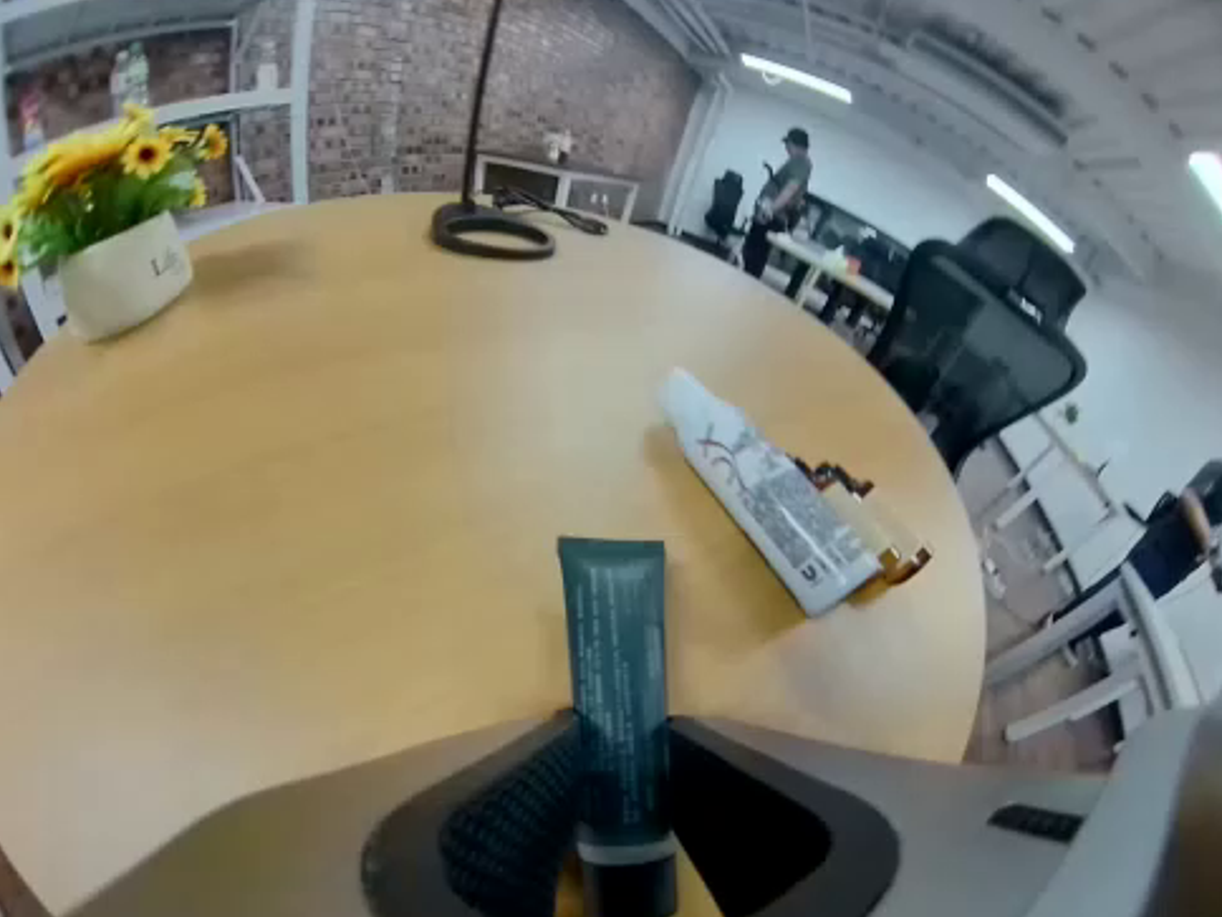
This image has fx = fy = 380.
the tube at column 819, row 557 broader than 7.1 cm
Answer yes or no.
no
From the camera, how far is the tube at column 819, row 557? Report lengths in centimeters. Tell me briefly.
About 15.9 cm from the camera.
